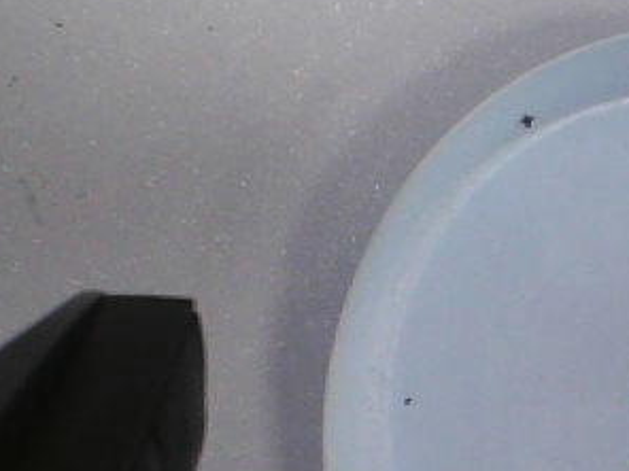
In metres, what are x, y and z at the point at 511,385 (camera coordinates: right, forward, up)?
(0.046, 0.242, -0.035)

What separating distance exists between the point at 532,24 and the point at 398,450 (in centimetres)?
10.8

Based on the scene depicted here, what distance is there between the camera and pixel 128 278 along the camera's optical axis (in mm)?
247

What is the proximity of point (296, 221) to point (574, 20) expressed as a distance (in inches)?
3.38

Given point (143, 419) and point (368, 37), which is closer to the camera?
point (143, 419)

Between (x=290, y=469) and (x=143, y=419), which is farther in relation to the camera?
(x=290, y=469)

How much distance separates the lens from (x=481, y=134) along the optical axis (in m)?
0.249

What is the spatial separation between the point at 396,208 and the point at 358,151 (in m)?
0.017

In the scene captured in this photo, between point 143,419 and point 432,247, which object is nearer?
point 143,419

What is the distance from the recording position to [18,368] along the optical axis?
0.312 feet

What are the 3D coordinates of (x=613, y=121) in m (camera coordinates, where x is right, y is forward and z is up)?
(0.073, 0.249, 0.028)

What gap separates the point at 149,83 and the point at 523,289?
3.99 inches

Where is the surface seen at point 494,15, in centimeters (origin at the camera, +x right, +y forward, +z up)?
(4.4, 25.3, 5.5)

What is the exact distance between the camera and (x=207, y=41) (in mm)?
253

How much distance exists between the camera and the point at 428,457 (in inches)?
9.49

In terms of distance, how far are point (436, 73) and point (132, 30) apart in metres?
0.074

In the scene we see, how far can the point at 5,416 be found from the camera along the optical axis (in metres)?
0.088

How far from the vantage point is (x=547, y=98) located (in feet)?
0.818

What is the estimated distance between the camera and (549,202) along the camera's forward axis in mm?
247

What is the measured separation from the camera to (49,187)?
0.250 m

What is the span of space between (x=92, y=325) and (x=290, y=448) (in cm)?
14.1
